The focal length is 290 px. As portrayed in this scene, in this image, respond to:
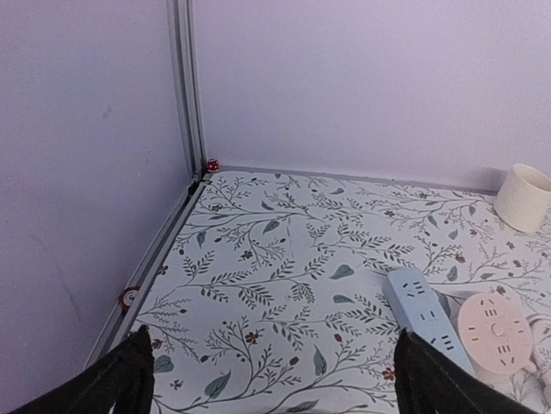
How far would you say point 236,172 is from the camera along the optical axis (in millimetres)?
515

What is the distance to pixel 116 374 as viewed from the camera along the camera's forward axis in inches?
2.86

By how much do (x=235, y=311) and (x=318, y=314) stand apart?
8.8 cm

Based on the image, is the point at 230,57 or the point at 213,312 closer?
the point at 213,312

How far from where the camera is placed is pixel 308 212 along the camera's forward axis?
426mm

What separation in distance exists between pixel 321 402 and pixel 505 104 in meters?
0.55

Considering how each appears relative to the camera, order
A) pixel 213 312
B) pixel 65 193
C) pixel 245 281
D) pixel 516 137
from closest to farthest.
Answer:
pixel 65 193 < pixel 213 312 < pixel 245 281 < pixel 516 137

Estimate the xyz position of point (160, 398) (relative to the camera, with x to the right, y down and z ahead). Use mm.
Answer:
(-101, 176, 212)

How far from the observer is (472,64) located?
37.1 cm

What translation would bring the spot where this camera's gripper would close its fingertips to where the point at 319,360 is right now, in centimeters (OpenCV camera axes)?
(4.4, 9.6, 15.5)

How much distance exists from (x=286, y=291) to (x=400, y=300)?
12.4 centimetres

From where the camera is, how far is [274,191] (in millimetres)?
470

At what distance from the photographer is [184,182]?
535 millimetres

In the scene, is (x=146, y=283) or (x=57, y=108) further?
(x=146, y=283)

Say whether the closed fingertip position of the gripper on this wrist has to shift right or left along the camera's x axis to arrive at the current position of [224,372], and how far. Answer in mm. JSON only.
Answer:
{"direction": "left", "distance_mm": 45}

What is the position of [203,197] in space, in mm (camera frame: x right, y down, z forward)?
(-110, -10, 458)

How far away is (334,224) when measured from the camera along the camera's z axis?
404 mm

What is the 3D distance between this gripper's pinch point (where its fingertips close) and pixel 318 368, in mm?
184

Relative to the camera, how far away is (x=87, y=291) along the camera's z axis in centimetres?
28.2

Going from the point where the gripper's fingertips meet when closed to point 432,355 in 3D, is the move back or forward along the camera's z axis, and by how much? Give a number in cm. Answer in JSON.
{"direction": "back", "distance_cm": 2.2}

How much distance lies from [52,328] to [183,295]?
15.3 cm

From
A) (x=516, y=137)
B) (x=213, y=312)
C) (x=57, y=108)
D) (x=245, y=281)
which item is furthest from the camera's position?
(x=516, y=137)

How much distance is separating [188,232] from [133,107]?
186 mm

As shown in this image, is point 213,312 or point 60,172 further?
point 213,312

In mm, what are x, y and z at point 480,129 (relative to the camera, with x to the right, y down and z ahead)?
(380, -134, 433)

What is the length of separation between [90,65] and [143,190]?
198 mm

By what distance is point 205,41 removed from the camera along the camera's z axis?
0.43 metres
